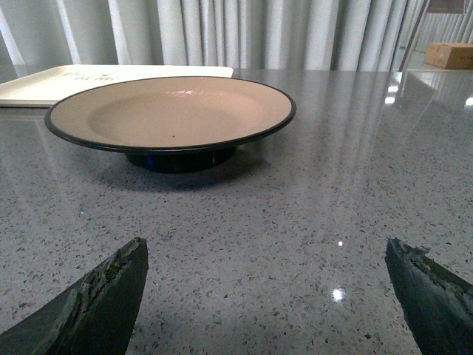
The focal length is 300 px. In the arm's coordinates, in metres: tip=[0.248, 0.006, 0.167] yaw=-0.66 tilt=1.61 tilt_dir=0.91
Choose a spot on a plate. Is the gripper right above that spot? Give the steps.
Plate: pixel (157, 117)
Going straight down, the gripper lands at: (258, 346)
Gap right in the picture ≈ -0.097 m
Gap up in the picture ≈ 0.242 m
Picture right, in the arm's axes = (cos(yaw), sin(yaw)) = (cos(-0.66), sin(-0.66)) = (0.790, -0.613)
Picture up, in the arm's axes = (-sin(yaw), cos(yaw)) = (0.613, 0.790)
Move = gap right × picture right + gap up × picture up = -0.097 × (0.790, -0.613) + 0.242 × (0.613, 0.790) = (0.072, 0.251) m
Target = tip + move = (0.248, 0.006) + (0.072, 0.251) = (0.320, 0.257) m
Length of the move = √(0.072² + 0.251²) = 0.261 m
Lined up (within 0.02 m)? 0.261 ≥ 0.02, so no
